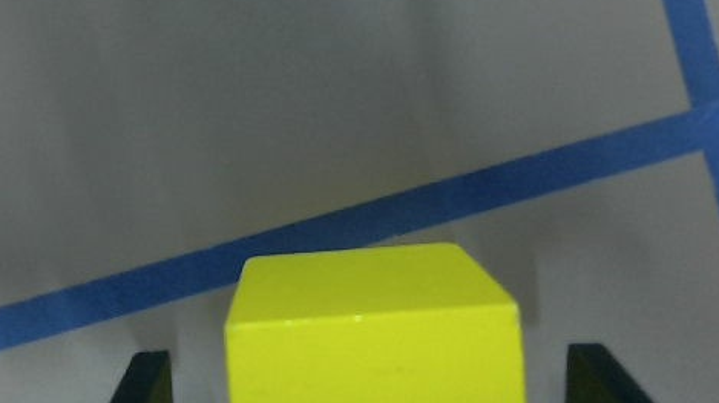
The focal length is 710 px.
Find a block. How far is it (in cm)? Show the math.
Location: (376, 363)
Opposite edges: (229, 373), (521, 359)
Apparent size = sqrt((521 - 229)^2 + (373 - 359)^2) = 292 px
Physical size ≈ 4.9 cm
Depth = focal length * physical size / apparent size = 710 * 4.9 / 292 = 11.9 cm
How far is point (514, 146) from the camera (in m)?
0.168
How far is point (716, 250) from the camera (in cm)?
16.9
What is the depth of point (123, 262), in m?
0.167
